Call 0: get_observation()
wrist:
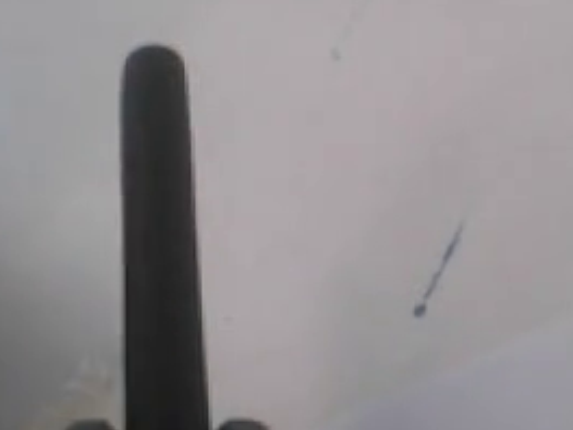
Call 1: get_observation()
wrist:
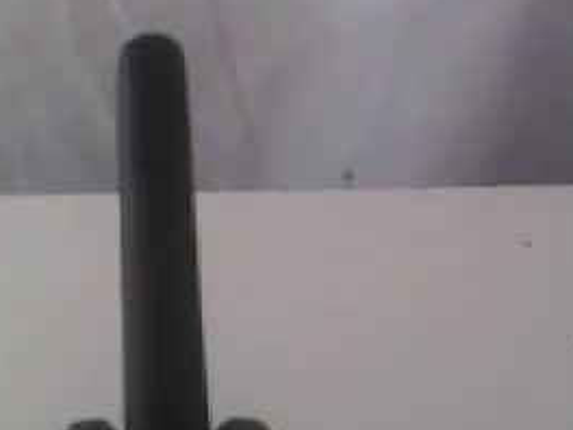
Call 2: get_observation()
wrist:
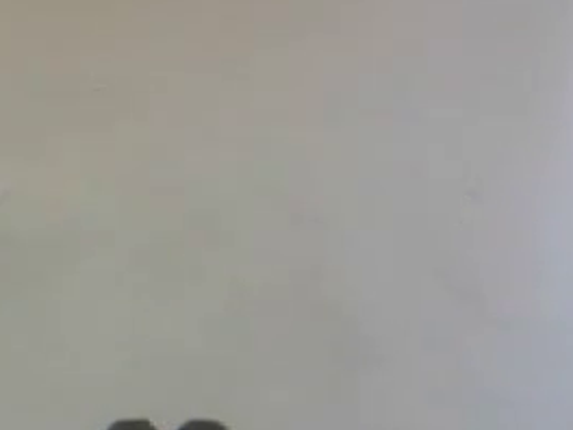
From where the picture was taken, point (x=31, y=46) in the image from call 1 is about 58.0 cm away.
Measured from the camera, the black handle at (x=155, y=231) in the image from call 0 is 11.8 cm away.
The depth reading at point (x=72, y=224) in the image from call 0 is 17.4 cm.
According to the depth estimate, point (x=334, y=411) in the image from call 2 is 34.1 cm from the camera.
